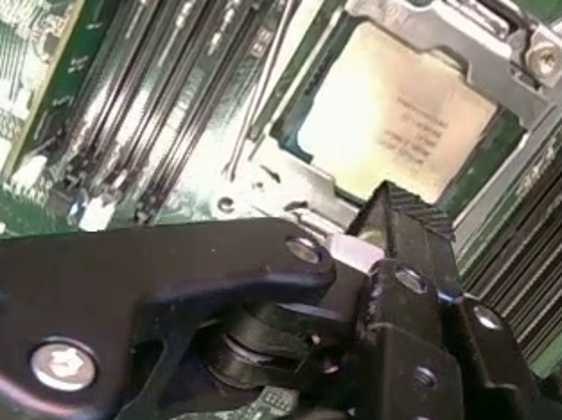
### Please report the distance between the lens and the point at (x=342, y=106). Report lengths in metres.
0.192 metres

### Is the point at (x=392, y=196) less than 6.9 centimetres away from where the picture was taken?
no

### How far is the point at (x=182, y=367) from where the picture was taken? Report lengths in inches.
4.3 inches

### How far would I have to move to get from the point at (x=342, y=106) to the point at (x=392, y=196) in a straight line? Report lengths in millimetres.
38 millimetres

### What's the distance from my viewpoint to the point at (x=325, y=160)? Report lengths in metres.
0.198 metres

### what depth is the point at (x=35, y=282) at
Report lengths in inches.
3.2 inches

